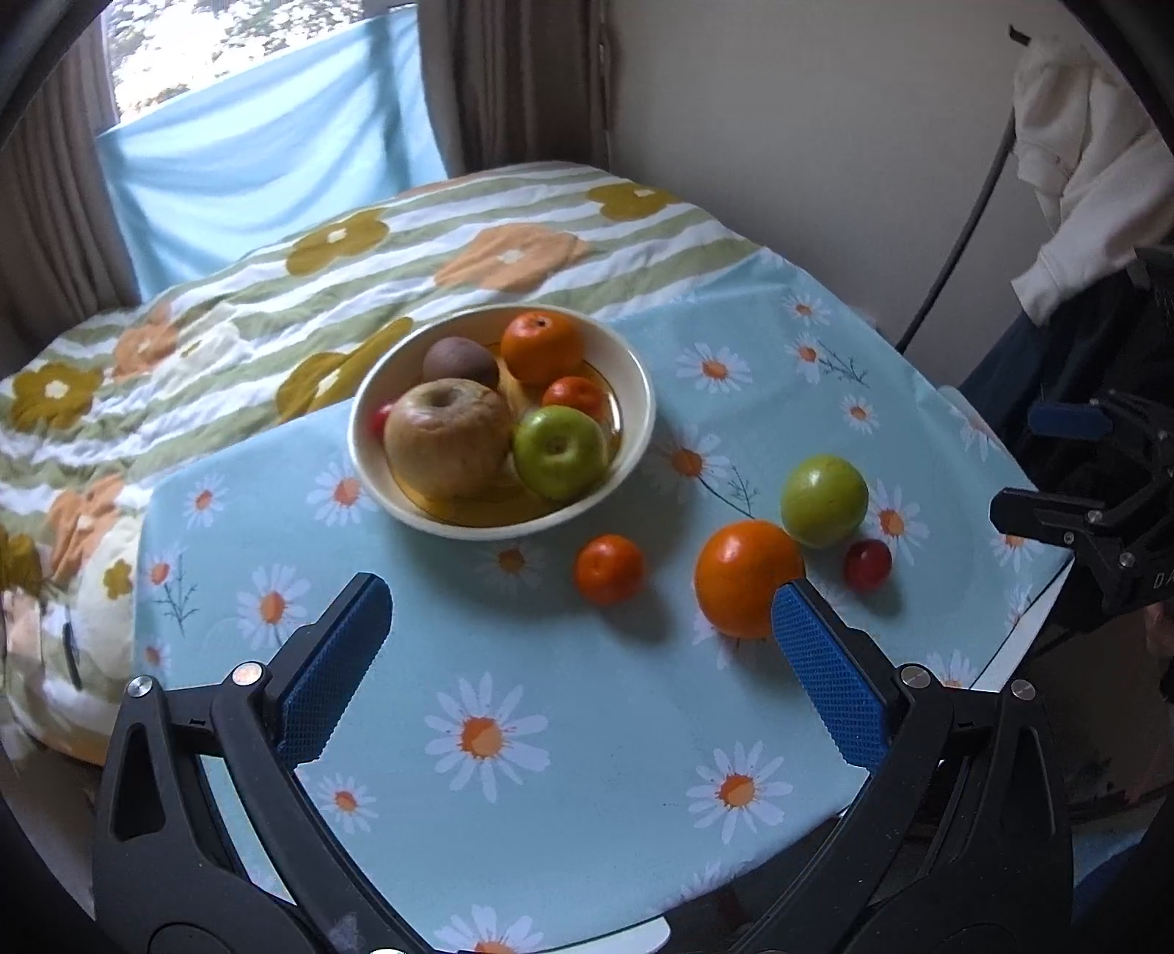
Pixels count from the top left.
Which word should not go in the gap of 'in real life, the red tomato at (866, 561) is ___ than the wrinkled brown apple at (446, 435)', bigger or smaller?
=> Bigger.
Would the cream bowl at (397, 372) get closer to the centre if the camera's view shifted left?
=> Yes.
Suppose the length of the red tomato at (866, 561) minus the length of the wrinkled brown apple at (446, 435) came out below zero. Must something have gone wrong?
=> No.
Suppose a toy car drives from the cream bowl at (397, 372) straight to the photo's right side. Does it have to cross the middle of the photo?
=> Yes.
If the arm on the image's left takes whichever of the two is further left, which does it take, the red tomato at (866, 561) or the green apple at (560, 448)?
=> The green apple.
A person stands opposite the camera, facing it. Is 'reach right from the wrinkled brown apple at (446, 435)' the right advice for getting the red tomato at (866, 561)?
=> No.
